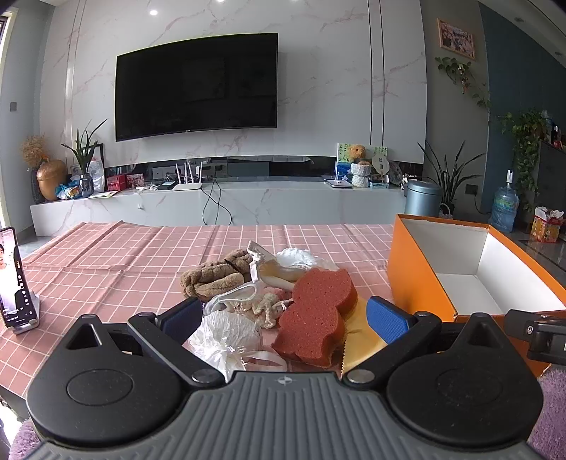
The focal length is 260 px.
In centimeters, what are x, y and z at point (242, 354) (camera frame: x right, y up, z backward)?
(-4.2, -11.7, -24.4)

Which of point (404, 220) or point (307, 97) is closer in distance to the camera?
point (404, 220)

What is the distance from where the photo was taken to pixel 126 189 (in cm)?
175.6

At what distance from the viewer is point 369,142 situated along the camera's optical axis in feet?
5.85

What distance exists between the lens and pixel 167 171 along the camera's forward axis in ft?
5.85

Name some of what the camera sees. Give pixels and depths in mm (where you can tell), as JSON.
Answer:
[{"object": "box", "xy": [425, 280], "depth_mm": 264}, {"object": "brown plush toy", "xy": [216, 276], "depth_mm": 359}, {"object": "TV", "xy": [196, 85], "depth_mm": 1496}, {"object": "stand", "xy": [27, 326]}, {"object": "red-brown sponge", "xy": [315, 315], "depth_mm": 279}, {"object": "pink checked tablecloth", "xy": [106, 262], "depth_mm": 490}]

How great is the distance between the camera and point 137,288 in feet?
1.34

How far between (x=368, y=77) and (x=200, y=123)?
1.23m

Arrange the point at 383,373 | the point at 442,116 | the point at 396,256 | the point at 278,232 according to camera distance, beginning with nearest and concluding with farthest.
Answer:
the point at 383,373 → the point at 396,256 → the point at 278,232 → the point at 442,116

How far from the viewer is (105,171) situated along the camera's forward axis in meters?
1.75

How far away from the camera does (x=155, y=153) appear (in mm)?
1735

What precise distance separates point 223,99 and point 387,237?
4.743 feet

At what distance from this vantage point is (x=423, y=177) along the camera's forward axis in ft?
6.17

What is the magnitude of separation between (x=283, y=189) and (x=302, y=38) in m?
1.12

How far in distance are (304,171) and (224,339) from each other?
1714 millimetres

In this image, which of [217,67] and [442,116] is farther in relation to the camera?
[442,116]

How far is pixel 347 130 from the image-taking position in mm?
1746

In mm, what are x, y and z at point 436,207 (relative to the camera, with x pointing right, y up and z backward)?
(967, 186, -1488)
